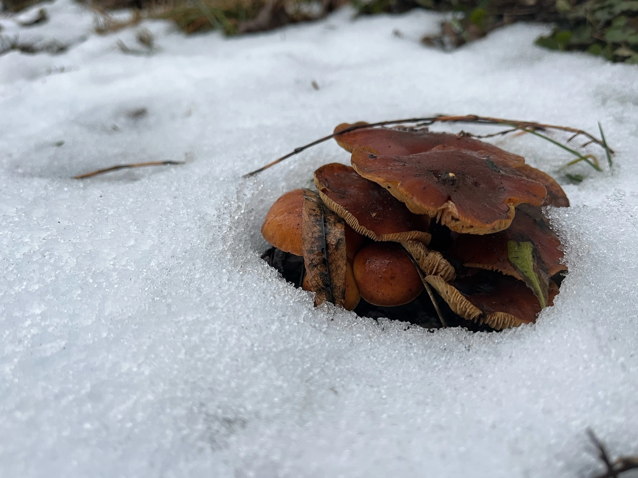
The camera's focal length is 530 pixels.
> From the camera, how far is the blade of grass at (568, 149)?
about 181 millimeters
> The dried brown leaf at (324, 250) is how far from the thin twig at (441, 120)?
about 82 millimeters
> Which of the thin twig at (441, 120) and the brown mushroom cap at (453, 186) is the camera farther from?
the thin twig
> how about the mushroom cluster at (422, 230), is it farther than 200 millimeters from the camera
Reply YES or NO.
NO
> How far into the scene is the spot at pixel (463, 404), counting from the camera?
about 121 millimeters
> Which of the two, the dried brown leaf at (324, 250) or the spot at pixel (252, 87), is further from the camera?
the spot at pixel (252, 87)
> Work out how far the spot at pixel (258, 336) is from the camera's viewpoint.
about 133 millimeters
